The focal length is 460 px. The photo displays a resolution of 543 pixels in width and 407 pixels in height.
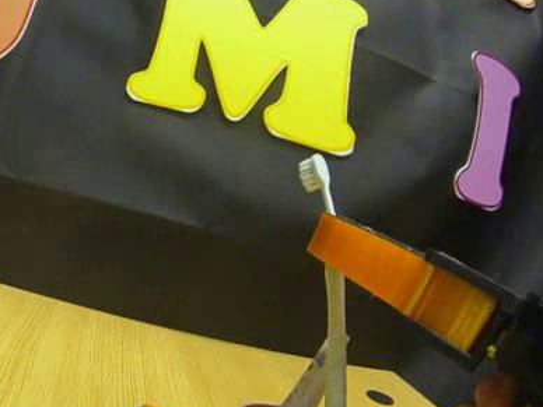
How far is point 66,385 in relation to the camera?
0.327 metres

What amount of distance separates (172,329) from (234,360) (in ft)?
0.364

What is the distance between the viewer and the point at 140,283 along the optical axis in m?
0.606

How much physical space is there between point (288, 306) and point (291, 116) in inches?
12.51

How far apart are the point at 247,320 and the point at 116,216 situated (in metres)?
0.270

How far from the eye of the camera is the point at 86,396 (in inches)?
12.74

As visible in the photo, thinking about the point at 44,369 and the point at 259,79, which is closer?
the point at 44,369

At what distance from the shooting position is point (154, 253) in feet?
1.996

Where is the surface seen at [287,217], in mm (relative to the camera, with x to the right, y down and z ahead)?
(24, 22, 665)

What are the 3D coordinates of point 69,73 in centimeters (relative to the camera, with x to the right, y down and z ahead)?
(-26.8, -21.6, 56.7)

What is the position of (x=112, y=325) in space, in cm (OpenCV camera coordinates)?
(-19.8, 18.0, 53.4)

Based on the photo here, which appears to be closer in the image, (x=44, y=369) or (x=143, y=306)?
(x=44, y=369)

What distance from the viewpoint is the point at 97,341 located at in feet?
1.500

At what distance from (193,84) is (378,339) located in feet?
1.850

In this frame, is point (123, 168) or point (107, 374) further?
point (123, 168)

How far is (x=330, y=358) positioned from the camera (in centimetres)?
25.1

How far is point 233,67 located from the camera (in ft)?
2.103

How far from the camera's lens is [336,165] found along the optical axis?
0.686m

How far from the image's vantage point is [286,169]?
2.172 feet

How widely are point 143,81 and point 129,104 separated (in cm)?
4.4

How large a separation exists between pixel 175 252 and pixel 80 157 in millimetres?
201
